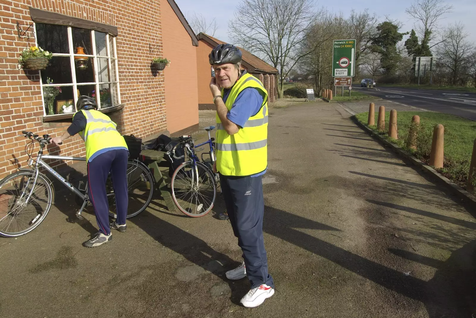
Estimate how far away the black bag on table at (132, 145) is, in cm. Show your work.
Opposite edges: (130, 134), (137, 159)
Actual span ≈ 36.8 cm
Apparent span = √((137 − 130)² + (159 − 134)²) = 26 px
Focal length ≈ 370 px
Distance from the camera = focal length × actual span / apparent span = 370 × 36.8 / 26 = 523.7 cm
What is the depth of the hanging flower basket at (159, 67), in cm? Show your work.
Opposite edges: (151, 65), (166, 65)
Actual span ≈ 37.9 cm
Apparent span = 166 − 151 = 15 px
Distance from the camera = focal length × actual span / apparent span = 370 × 37.9 / 15 = 934.9 cm
